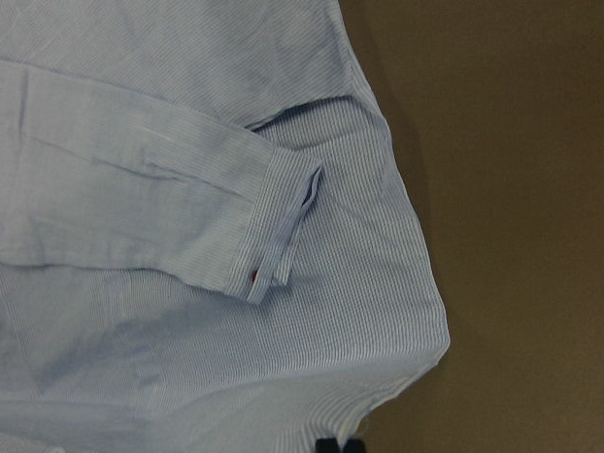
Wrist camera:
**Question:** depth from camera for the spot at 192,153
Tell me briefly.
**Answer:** Around 34 centimeters.

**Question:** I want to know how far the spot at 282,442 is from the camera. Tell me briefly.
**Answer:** Approximately 18 centimeters.

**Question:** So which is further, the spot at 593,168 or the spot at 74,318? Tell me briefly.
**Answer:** The more distant is the spot at 74,318.

